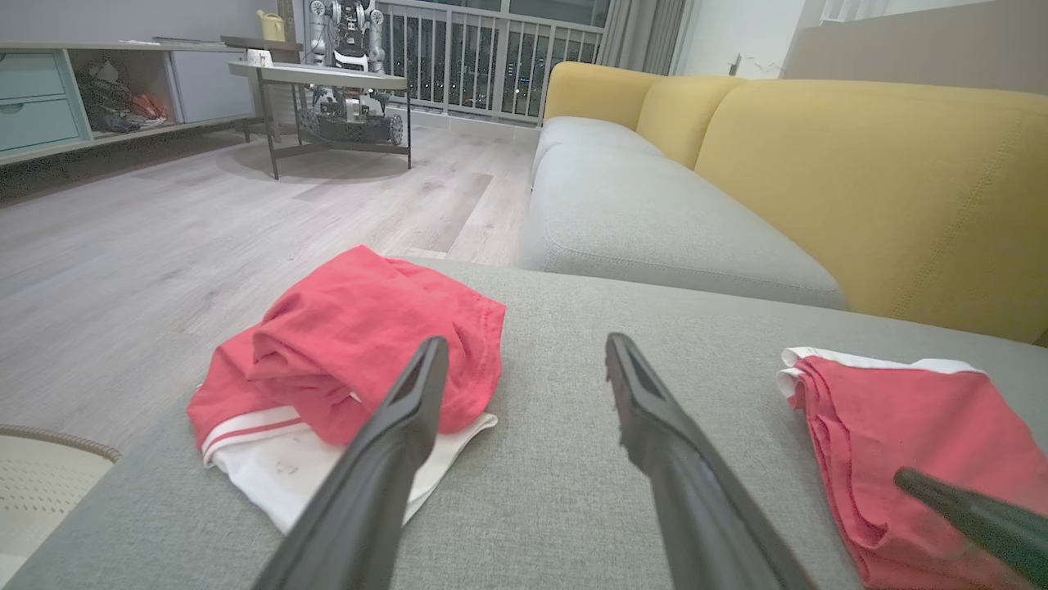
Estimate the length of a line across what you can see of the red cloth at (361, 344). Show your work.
Physical size ≈ 19.6 cm
Edge pixels: (215, 350), (499, 339)
Apparent size = sqrt((499 - 215)^2 + (350 - 339)^2) = 284 px
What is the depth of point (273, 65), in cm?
164.1
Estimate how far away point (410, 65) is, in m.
3.189
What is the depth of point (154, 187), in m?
1.504
